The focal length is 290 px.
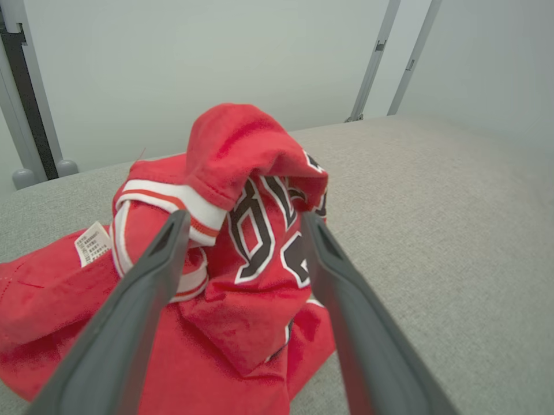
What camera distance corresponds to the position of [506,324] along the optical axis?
0.267 metres

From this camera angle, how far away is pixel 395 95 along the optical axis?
43.43 inches

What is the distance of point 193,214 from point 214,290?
4.2 cm

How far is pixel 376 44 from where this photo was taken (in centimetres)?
101.3

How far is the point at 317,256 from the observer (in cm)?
8.5

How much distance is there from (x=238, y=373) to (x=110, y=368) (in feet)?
0.341

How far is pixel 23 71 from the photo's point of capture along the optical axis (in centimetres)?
42.6

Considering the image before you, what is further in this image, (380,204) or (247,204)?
(380,204)

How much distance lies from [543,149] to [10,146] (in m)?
1.241

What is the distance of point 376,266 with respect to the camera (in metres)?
0.282

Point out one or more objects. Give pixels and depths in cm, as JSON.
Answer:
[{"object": "clothing", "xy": [227, 143], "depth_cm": 12.2}]

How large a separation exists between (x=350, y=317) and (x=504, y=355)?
0.858ft

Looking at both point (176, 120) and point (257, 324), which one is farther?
point (176, 120)

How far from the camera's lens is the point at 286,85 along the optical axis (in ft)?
2.785

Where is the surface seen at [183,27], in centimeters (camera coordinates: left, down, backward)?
(19.6, -37.9, -56.2)

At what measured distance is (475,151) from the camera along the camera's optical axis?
0.597 m

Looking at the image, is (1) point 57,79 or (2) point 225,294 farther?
(1) point 57,79

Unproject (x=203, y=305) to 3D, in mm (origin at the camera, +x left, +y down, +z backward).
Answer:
(35, 46, -130)
